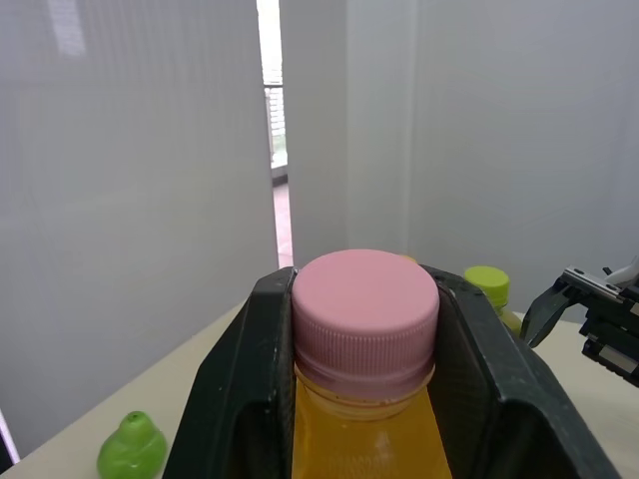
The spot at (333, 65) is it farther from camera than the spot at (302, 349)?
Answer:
Yes
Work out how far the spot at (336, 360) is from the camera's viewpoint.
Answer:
7.1 cm
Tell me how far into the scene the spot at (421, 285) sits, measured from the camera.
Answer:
8.0 cm
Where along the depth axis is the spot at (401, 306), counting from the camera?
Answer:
7.4 cm
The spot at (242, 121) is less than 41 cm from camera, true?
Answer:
No
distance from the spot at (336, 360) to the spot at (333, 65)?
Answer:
94.8 cm
